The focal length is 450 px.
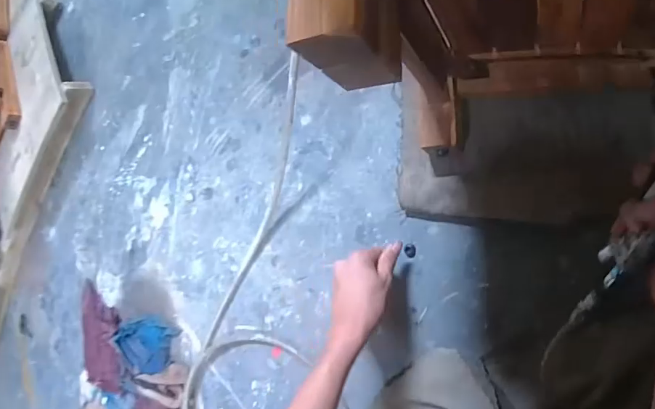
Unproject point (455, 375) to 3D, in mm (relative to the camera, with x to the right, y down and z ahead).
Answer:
(156, 210, 503)

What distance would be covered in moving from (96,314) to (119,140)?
36.4 cm

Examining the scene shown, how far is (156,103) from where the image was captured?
822mm

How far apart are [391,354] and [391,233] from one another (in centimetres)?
16.2

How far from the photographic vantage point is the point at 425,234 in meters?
0.556

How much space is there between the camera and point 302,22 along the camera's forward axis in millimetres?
252

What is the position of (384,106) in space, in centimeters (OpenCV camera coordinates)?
(7.4, -13.5, 60.1)

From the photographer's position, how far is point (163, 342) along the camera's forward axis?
747 millimetres

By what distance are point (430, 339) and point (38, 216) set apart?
3.431ft

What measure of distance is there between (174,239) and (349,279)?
39.2 centimetres

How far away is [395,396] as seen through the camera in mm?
545

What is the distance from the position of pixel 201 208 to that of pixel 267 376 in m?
0.293

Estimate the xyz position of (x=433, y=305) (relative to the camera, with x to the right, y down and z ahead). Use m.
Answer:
(0.135, 0.129, 0.547)

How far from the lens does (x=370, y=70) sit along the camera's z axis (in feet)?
0.964

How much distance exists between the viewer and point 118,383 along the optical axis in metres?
0.792

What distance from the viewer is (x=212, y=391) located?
69.8cm

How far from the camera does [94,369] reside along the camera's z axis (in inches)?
33.44
